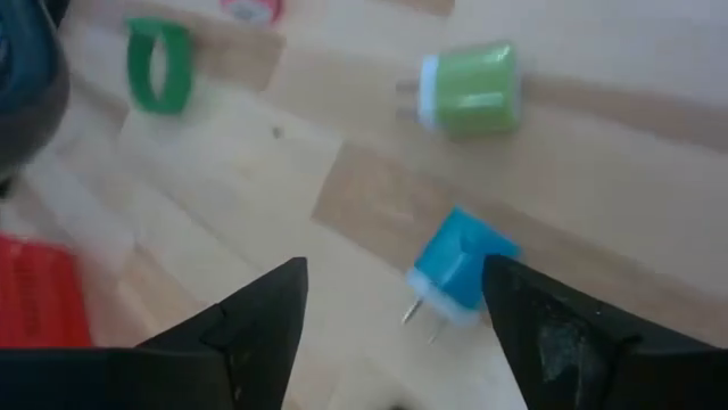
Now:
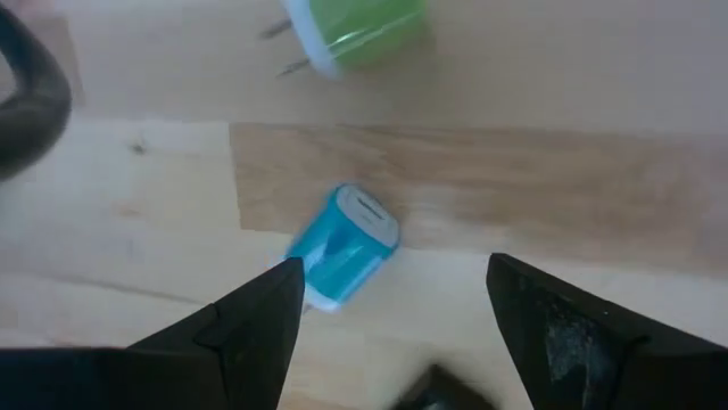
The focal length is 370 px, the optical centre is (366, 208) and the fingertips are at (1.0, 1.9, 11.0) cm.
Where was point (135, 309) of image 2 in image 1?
[200, 244]
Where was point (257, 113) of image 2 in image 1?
[366, 139]
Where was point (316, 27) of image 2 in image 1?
[431, 88]
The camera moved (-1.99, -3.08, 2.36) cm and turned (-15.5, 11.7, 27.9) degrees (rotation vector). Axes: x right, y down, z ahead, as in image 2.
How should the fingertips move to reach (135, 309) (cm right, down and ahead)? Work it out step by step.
Same point in image 1: (200, 244)
Lens distortion: small
With the camera's turn undone = (200, 244) rotated by (15.5, -11.7, -27.9) degrees = (123, 246)
Disparity in y = 246 - 309 = -63 px
Pixels from centre = 246 - 208 = 38 px
Depth = (focal length × move down - pixels from centre × move ahead) / disparity = (370 × (-3.08) - 38 × 2.36) / (-63) = (-1139.6 - 89.68) / (-63) = -1229.28 / (-63) = 19.5 cm
Right of the camera = (x - centre x) × depth / focal length = (135 - 366) × 19.5 / 370 = -12.2 cm
Down from the camera = (y - centre y) × depth / focal length = (309 - 208) × 19.5 / 370 = 5.3 cm
Offset = (right, down, depth) - fingertips = (-12.2, 5.3, 19.5) - (1.0, 1.9, 11.0) = (-13.2, 3.4, 8.5) cm
Between the fingers? no
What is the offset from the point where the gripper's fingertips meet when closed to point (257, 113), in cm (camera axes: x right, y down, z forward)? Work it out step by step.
Same point in image 1: (366, 139)
Lens distortion: small
With the camera's turn undone = (366, 139) rotated by (15.5, -11.7, -27.9) degrees = (226, 56)
Disparity in y = 56 - 113 = -57 px
Pixels from centre = 56 - 208 = -152 px
Depth = (focal length × move down - pixels from centre × move ahead) / disparity = (370 × (-3.08) - (-152) × 2.36) / (-57) = (-1139.6 - (-358.72)) / (-57) = -780.88 / (-57) = 13.7 cm
Right of the camera = (x - centre x) × depth / focal length = (257 - 366) × 13.7 / 370 = -4.0 cm
Down from the camera = (y - centre y) × depth / focal length = (113 - 208) × 13.7 / 370 = -3.5 cm
Offset = (right, down, depth) - fingertips = (-4.0, -3.5, 13.7) - (1.0, 1.9, 11.0) = (-5.0, -5.4, 2.7) cm
Between the fingers? no
